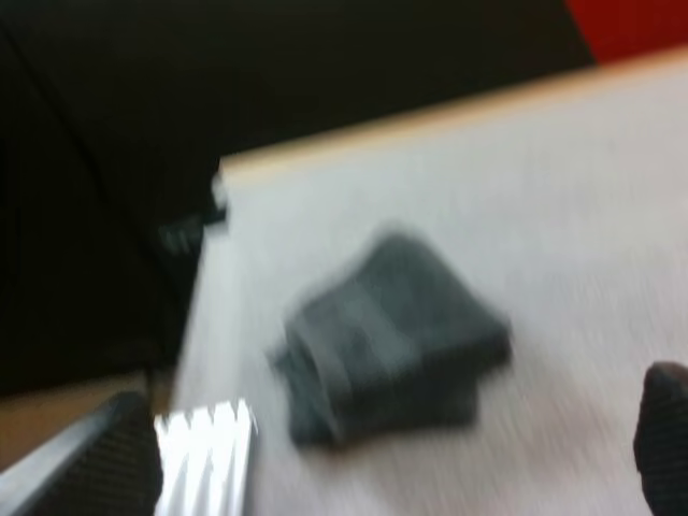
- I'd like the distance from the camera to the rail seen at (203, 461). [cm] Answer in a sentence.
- The estimated depth of the rail seen at (203, 461) from the camera is 51.4 cm.
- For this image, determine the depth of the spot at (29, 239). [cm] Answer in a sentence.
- The spot at (29, 239) is at a depth of 119.7 cm.
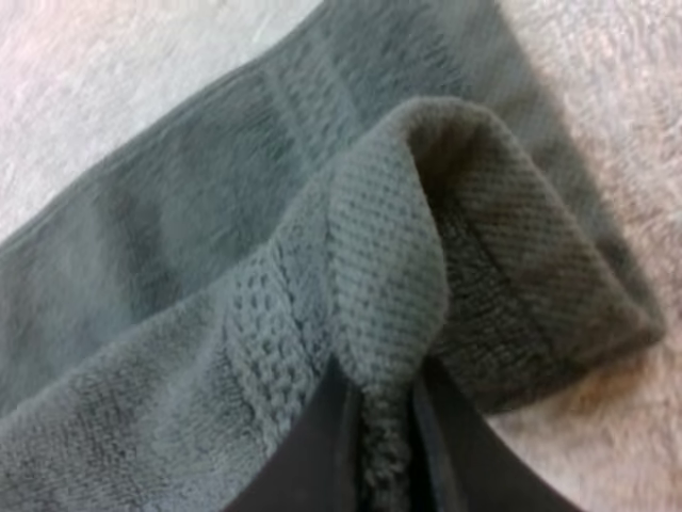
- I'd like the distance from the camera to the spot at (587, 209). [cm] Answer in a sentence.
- The estimated depth of the spot at (587, 209) from the camera is 12.2 cm.
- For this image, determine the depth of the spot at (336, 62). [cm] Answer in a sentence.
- The spot at (336, 62) is at a depth of 15.1 cm.
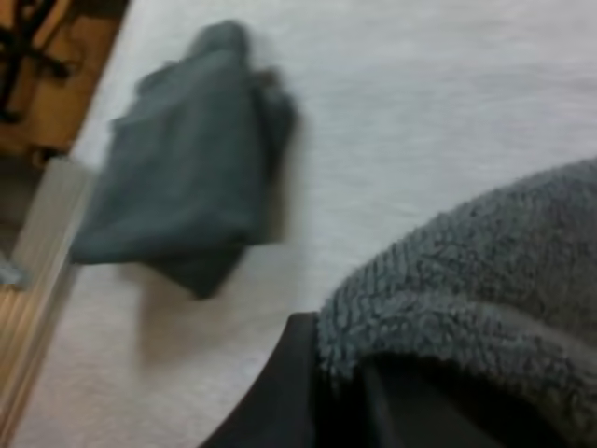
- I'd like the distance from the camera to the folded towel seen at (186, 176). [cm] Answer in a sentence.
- The estimated depth of the folded towel seen at (186, 176) from the camera is 33.0 cm.
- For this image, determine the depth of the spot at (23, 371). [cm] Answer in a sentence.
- The spot at (23, 371) is at a depth of 46.2 cm.
